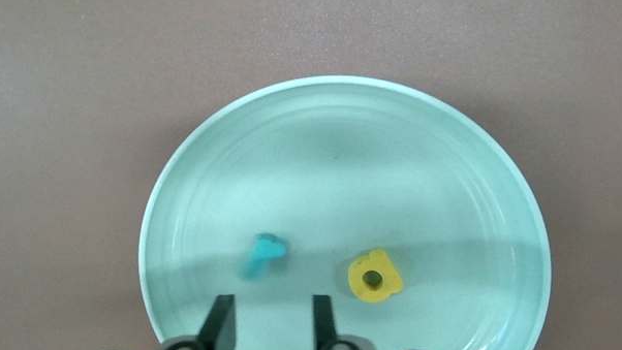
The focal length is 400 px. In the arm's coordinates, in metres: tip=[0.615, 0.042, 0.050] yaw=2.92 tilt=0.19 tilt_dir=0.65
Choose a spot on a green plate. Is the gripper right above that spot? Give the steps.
Green plate: at (346, 166)
Where the gripper would land: (290, 260)
Offset right in the image ≈ 0.029 m
Offset up in the image ≈ 0.052 m
Image right, in the arm's axes = (cos(yaw), sin(yaw)) = (cos(2.92), sin(2.92)) = (-0.976, 0.220)
Image up, in the arm's axes = (-sin(yaw), cos(yaw)) = (-0.220, -0.976)
Move = offset right × image right + offset up × image up = 0.029 × (-0.976, 0.220) + 0.052 × (-0.220, -0.976) = (-0.040, -0.044) m
Target = tip + move = (0.615, 0.042) + (-0.040, -0.044) = (0.575, -0.002) m
Length of the move = √((-0.040)² + (-0.044)²) = 0.059 m
Lined up (within 0.02 m)? 0.059 ≥ 0.02, so no
